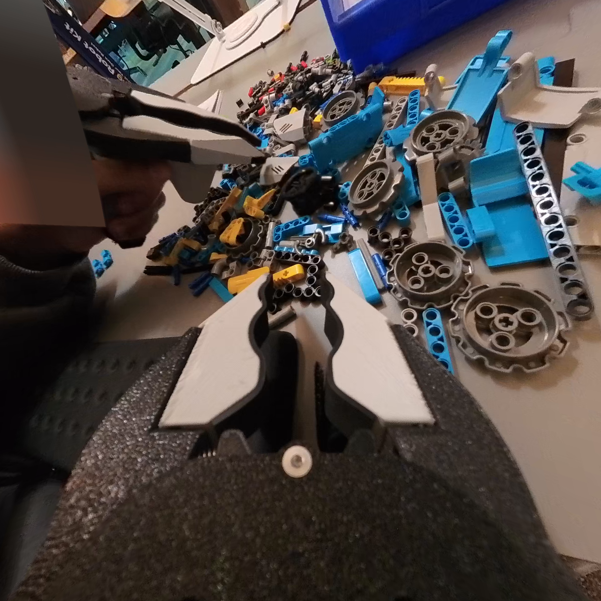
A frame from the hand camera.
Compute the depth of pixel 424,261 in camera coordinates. It's 131 mm away.
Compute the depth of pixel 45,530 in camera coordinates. It's 172 mm away.
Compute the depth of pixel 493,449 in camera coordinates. It's 57 mm away.
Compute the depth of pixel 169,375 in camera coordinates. It's 75 mm away.
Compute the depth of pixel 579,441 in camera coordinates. It's 91 mm away.
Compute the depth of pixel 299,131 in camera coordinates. It's 229 mm away.
